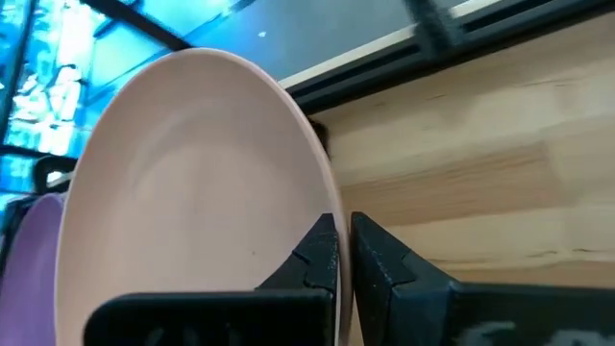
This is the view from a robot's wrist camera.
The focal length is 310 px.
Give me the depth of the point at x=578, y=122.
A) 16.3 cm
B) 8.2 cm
A
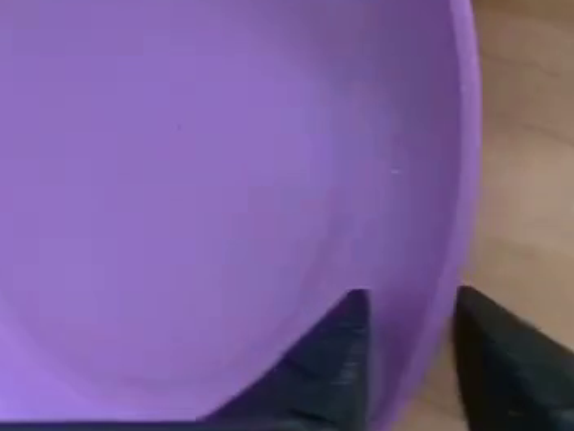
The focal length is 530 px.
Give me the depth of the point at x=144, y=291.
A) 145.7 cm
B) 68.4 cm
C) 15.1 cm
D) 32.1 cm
C
